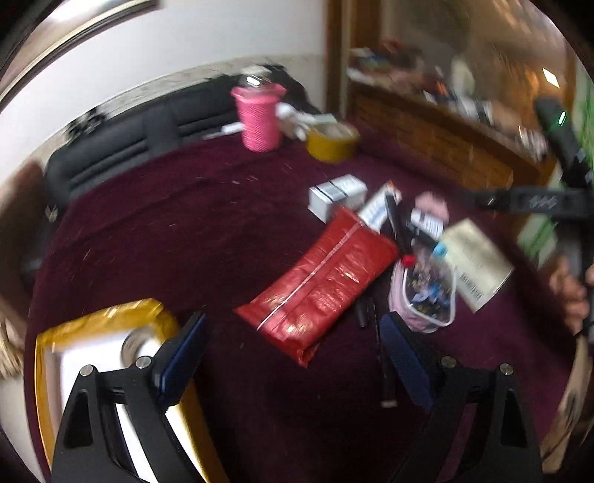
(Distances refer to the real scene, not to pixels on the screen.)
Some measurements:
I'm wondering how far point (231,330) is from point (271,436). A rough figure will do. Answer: Somewhere around 4 in.
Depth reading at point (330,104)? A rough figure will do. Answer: Roughly 55 in from the viewpoint.
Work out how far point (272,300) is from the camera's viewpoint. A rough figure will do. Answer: Estimated at 8 in.
